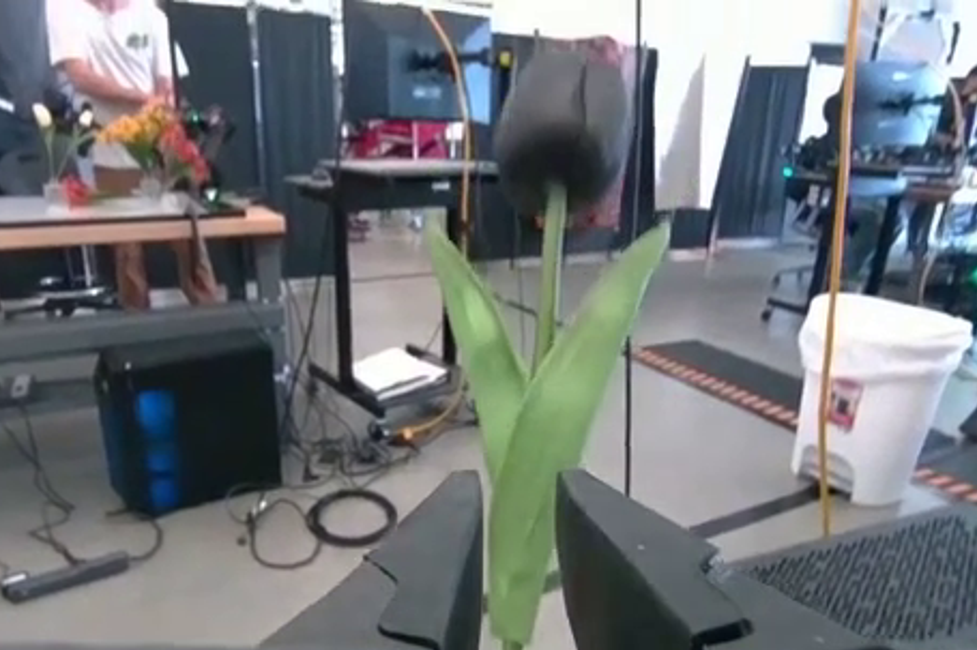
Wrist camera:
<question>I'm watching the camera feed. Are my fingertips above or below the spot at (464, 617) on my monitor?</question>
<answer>Above.</answer>
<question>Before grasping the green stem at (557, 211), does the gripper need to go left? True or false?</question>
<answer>False.</answer>
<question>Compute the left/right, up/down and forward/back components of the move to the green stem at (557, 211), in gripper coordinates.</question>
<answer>Right: 1.6 cm; up: 3.8 cm; forward: 9.0 cm.</answer>
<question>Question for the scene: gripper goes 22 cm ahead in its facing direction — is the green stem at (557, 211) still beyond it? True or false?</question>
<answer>False.</answer>
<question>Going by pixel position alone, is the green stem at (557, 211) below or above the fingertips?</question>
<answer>Above.</answer>
